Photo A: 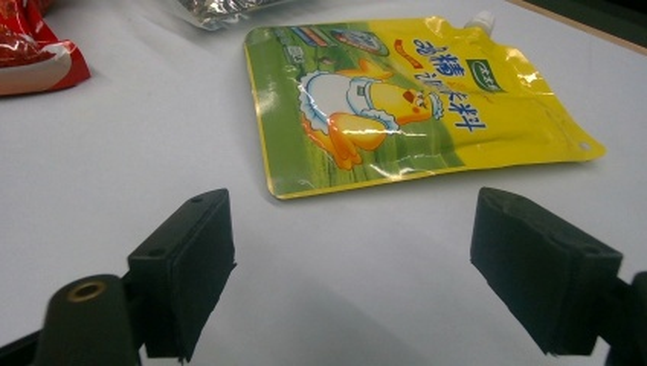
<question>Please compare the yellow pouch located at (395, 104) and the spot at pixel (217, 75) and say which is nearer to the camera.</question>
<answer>The yellow pouch located at (395, 104)</answer>
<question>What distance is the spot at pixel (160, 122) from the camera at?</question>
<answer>176 mm</answer>
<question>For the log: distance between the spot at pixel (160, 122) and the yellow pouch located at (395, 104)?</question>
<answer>125 mm</answer>
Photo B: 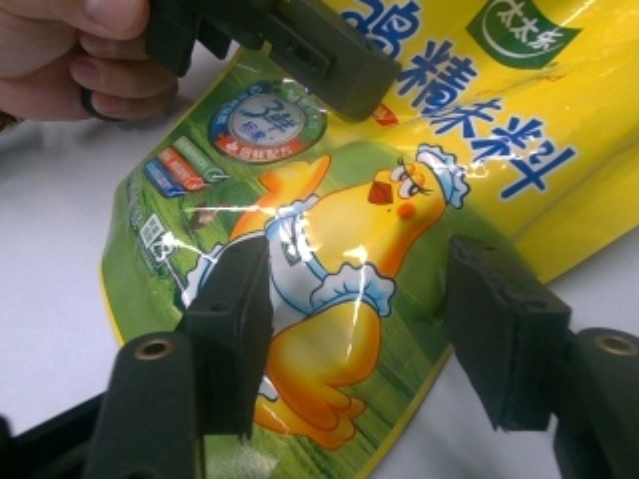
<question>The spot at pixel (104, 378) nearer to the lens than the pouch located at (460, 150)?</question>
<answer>No</answer>
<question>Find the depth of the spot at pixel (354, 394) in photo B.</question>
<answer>83 mm</answer>
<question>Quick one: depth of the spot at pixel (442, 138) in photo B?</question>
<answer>94 mm</answer>
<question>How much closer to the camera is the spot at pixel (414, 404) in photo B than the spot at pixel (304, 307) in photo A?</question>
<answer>40 mm</answer>
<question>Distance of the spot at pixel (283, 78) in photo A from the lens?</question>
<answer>175 mm</answer>
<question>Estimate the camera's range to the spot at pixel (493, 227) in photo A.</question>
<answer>84 mm</answer>
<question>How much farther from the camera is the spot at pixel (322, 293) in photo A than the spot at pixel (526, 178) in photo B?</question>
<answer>44 mm</answer>
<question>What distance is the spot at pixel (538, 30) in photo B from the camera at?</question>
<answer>102 mm</answer>
